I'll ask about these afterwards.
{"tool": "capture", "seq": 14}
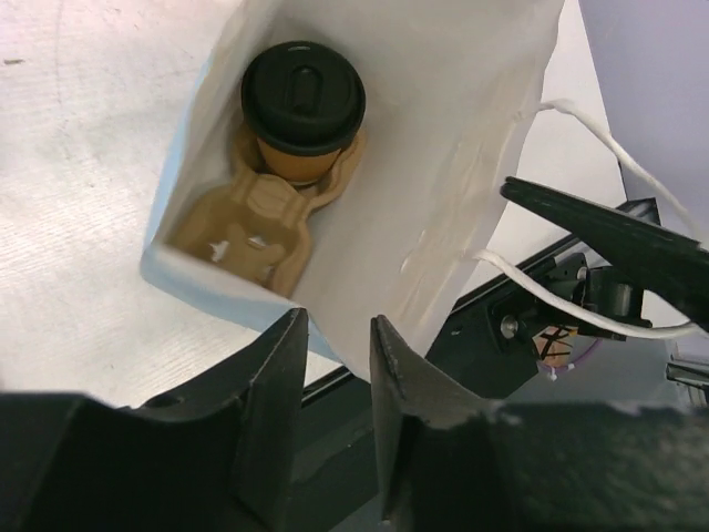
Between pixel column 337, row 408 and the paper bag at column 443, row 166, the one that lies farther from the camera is pixel column 337, row 408.
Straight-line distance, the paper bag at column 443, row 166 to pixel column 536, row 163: forty centimetres.
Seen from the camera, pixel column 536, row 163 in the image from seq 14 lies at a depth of sixty centimetres.
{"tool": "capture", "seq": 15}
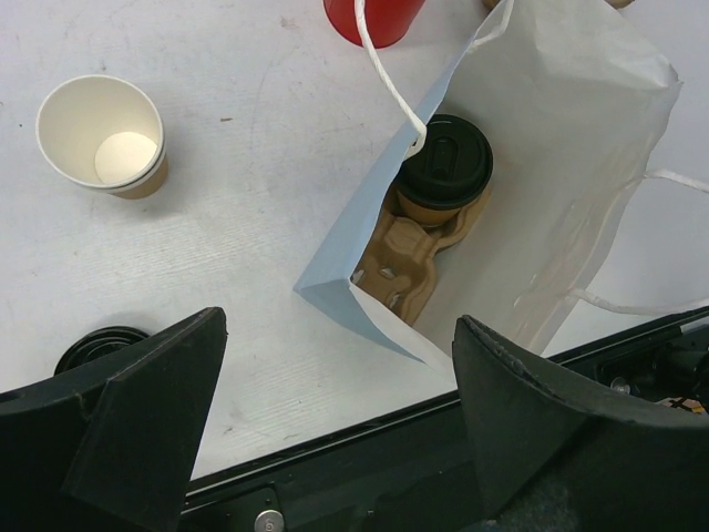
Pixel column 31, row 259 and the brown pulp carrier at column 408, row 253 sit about thirty-six centimetres from each other.
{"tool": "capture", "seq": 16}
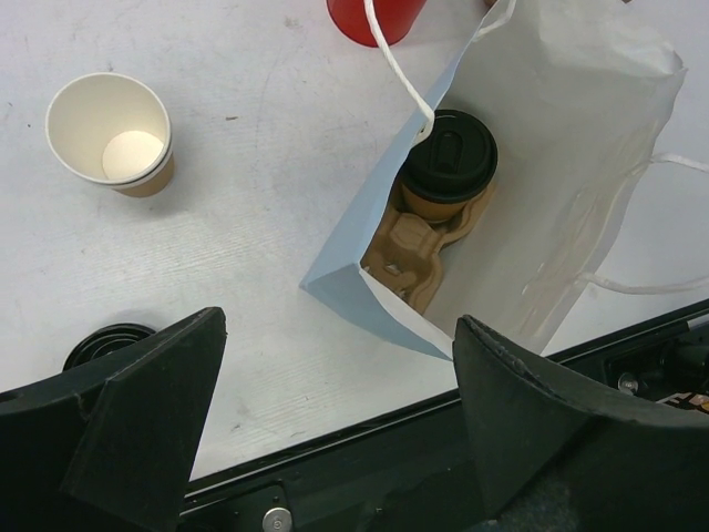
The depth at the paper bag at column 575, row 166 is thirty-one centimetres.
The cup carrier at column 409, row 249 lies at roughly forty-four centimetres from the camera.
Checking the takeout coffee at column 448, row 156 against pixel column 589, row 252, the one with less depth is pixel column 589, row 252.
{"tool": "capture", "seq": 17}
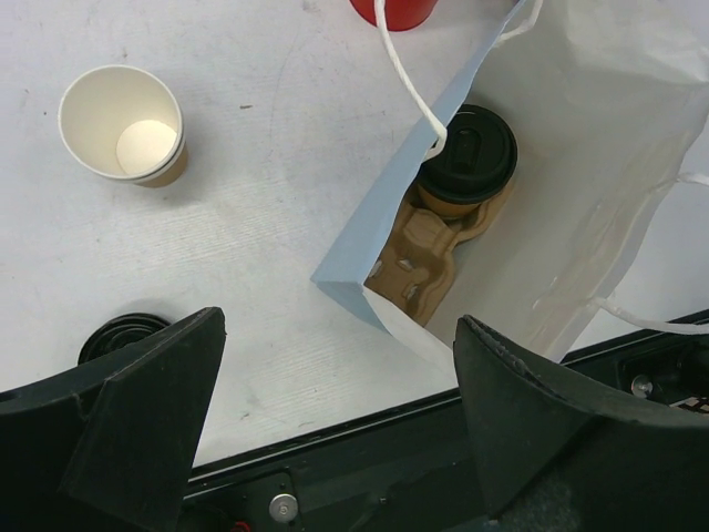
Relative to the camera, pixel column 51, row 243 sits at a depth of forty-one centimetres.
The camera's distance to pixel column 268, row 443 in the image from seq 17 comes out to forty-five centimetres.
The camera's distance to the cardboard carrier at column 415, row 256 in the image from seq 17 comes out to forty-four centimetres.
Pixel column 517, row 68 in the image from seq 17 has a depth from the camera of thirty-one centimetres.
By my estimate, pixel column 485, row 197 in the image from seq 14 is twenty-one centimetres from the camera.
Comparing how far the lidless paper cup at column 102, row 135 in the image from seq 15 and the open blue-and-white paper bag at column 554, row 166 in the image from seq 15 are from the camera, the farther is the lidless paper cup.
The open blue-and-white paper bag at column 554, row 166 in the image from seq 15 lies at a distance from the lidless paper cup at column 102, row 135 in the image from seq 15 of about thirty-nine centimetres.
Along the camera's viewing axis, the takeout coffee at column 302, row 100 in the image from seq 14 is thirty centimetres out.
